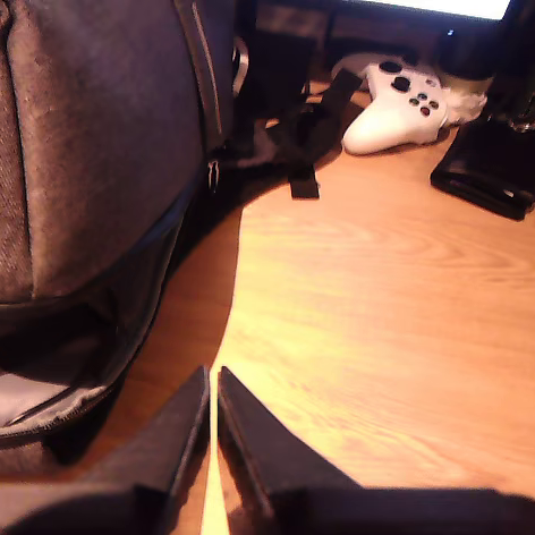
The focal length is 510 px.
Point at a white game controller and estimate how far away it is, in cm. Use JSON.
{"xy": [401, 108], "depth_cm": 51.2}
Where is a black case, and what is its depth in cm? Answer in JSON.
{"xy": [498, 170], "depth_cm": 47.9}
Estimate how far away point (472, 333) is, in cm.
40.3
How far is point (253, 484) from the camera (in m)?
0.083
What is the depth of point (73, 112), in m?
0.193
